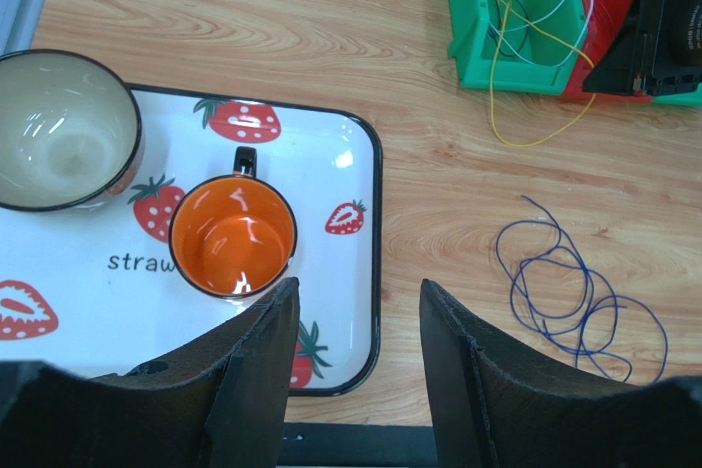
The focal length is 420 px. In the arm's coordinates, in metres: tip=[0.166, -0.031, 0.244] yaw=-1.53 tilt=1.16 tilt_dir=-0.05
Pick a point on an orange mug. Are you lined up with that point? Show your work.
Orange mug: at (233, 233)
Spot straight below the gripper: (307, 331)
Error right in the image ≈ -0.071 m
Error up in the image ≈ 0.082 m
Image right, in the arm's axes = (cos(yaw), sin(yaw)) = (cos(-1.53), sin(-1.53)) = (0.041, -0.999)
Image up, in the arm's axes = (-sin(yaw), cos(yaw)) = (0.999, 0.041)
Move = error right × image right + error up × image up = -0.071 × (0.041, -0.999) + 0.082 × (0.999, 0.041) = (0.079, 0.074) m
Target = tip + move = (0.166, -0.031) + (0.079, 0.074) = (0.245, 0.043) m
Distance to move = √(0.079² + 0.074²) = 0.108 m
Lined up (within 0.02 m)? 0.108 ≥ 0.02, so no
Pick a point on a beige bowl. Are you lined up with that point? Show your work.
Beige bowl: at (41, 147)
Spot straight below the gripper: (307, 331)
Error right in the image ≈ -0.226 m
Error up in the image ≈ 0.140 m
Image right, in the arm's axes = (cos(yaw), sin(yaw)) = (cos(-1.53), sin(-1.53)) = (0.041, -0.999)
Image up, in the arm's axes = (-sin(yaw), cos(yaw)) = (0.999, 0.041)
Move = error right × image right + error up × image up = -0.226 × (0.041, -0.999) + 0.140 × (0.999, 0.041) = (0.131, 0.232) m
Target = tip + move = (0.166, -0.031) + (0.131, 0.232) = (0.297, 0.201) m
Distance to move = √(0.131² + 0.232²) = 0.266 m
Lined up (within 0.02 m)? 0.266 ≥ 0.02, so no
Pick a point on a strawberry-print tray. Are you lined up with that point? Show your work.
Strawberry-print tray: at (65, 293)
Spot straight below the gripper: (307, 331)
Error right in the image ≈ -0.199 m
Error up in the image ≈ 0.025 m
Image right, in the arm's axes = (cos(yaw), sin(yaw)) = (cos(-1.53), sin(-1.53)) = (0.041, -0.999)
Image up, in the arm's axes = (-sin(yaw), cos(yaw)) = (0.999, 0.041)
Move = error right × image right + error up × image up = -0.199 × (0.041, -0.999) + 0.025 × (0.999, 0.041) = (0.017, 0.200) m
Target = tip + move = (0.166, -0.031) + (0.017, 0.200) = (0.183, 0.169) m
Distance to move = √(0.017² + 0.200²) = 0.201 m
Lined up (within 0.02 m)? 0.201 ≥ 0.02, so no
